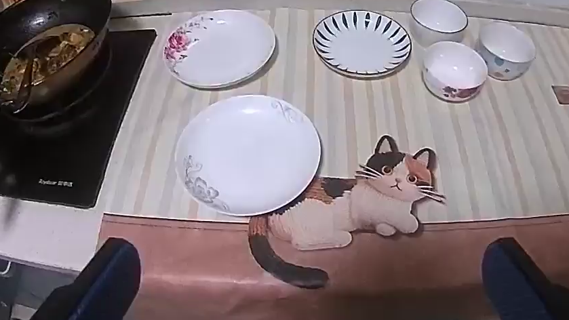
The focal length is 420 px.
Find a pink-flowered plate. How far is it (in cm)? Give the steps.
Location: (222, 47)
Edge pixels: (163, 55), (276, 44)
Size in pixels = √((276 − 163)² + (55 − 44)²) = 114 px
Physical size ≈ 21.4 cm
Depth = focal length × physical size / size in pixels = 420 × 21.4 / 114 = 78.8 cm
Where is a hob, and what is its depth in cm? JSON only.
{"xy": [15, 146], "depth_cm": 60.7}
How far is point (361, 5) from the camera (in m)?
0.828
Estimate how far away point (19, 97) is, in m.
0.465
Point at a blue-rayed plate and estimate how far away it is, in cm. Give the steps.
Location: (361, 44)
Edge pixels: (312, 44), (411, 44)
Size in pixels = 411 − 312 = 99 px
Physical size ≈ 18.9 cm
Depth = focal length × physical size / size in pixels = 420 × 18.9 / 99 = 80.2 cm
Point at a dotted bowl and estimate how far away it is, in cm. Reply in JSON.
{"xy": [506, 49], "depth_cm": 71.7}
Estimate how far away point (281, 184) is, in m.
0.581
